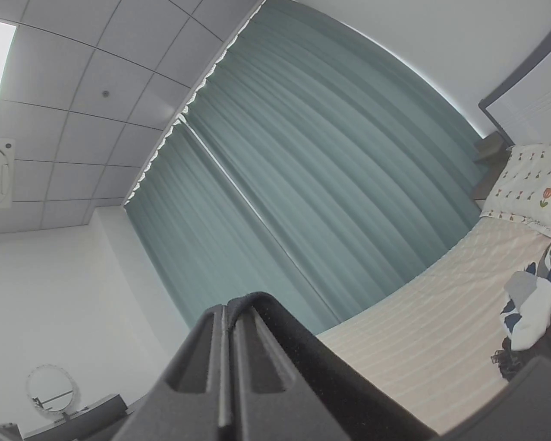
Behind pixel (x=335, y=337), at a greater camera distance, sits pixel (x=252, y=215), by 0.64 m.
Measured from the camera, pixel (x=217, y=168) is 2.07 m away.
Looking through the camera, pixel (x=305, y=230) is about 1.84 m away.
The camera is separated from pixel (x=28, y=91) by 0.80 m.
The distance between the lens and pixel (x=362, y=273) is 1.71 m.
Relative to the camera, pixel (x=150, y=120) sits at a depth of 1.96 m.
